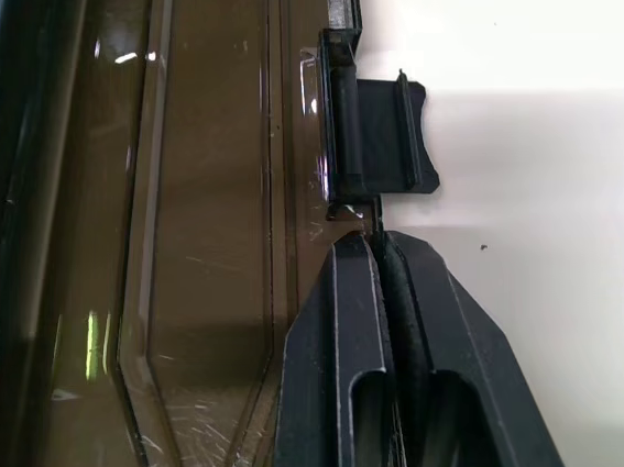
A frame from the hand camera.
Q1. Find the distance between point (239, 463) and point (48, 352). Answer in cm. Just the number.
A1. 4.6

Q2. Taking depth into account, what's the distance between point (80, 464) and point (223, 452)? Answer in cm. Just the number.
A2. 2.8

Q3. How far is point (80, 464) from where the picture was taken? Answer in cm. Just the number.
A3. 8.4

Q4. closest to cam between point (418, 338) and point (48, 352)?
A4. point (418, 338)

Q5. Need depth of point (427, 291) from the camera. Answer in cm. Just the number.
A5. 6.9

